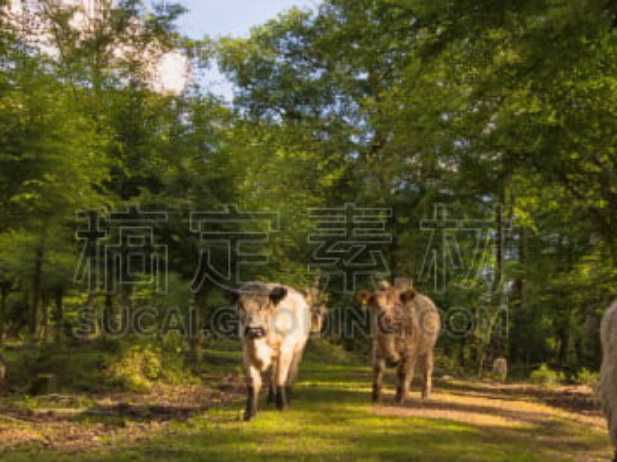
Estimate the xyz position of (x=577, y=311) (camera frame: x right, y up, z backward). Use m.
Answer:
(9.99, -3.10, -21.37)

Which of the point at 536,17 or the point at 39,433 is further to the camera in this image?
the point at 536,17

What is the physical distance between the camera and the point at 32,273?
17701 mm

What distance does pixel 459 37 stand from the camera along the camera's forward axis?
530 inches

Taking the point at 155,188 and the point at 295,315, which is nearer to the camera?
the point at 295,315

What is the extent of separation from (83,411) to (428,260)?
761 inches

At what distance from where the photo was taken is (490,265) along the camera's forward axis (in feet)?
95.3

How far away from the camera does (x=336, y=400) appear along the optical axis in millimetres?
12963

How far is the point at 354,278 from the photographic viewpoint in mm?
26560

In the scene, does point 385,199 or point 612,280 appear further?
point 385,199

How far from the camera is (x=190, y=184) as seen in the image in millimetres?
17389

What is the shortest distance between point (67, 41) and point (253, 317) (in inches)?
544

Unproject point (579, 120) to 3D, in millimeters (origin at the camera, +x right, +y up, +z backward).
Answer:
(7301, 2923, -15963)

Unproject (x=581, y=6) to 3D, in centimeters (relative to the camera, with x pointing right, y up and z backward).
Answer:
(421, 344, -928)

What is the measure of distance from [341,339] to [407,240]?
364 inches

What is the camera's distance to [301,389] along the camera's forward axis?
1467 centimetres

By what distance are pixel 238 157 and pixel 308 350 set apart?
39.6 feet

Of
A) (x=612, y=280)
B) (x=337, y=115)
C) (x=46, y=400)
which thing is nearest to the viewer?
(x=46, y=400)

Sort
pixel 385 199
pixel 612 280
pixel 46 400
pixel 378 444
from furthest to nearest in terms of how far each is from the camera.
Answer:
pixel 385 199
pixel 612 280
pixel 46 400
pixel 378 444

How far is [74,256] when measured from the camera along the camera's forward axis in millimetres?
17248

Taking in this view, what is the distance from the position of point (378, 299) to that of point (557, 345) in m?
29.6

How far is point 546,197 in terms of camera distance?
19.7 m

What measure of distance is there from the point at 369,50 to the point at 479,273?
16.8 meters
